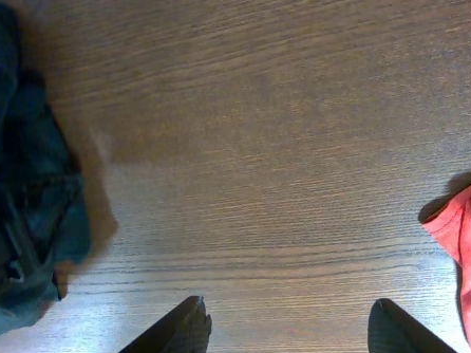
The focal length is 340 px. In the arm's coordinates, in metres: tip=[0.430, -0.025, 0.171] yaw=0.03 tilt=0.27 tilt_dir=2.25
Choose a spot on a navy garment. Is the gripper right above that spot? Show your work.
Navy garment: pixel (33, 207)
Where the gripper would land: (326, 186)
Offset right in the picture ≈ -0.197 m
Offset up in the picture ≈ -0.008 m
Picture right, in the arm's axes = (cos(yaw), sin(yaw)) = (cos(0.03), sin(0.03)) = (1.000, 0.030)
Picture up, in the arm's axes = (-sin(yaw), cos(yaw)) = (-0.030, 1.000)
Move = offset right × picture right + offset up × picture up = -0.197 × (1.000, 0.030) + (-0.008) × (-0.030, 1.000) = (-0.197, -0.014) m
New position = tip + move = (0.430, -0.025) + (-0.197, -0.014) = (0.233, -0.039) m
Distance to move = √((-0.197)² + (-0.014)²) = 0.197 m
Lined up (within 0.02 m)? 0.197 ≥ 0.02, so no
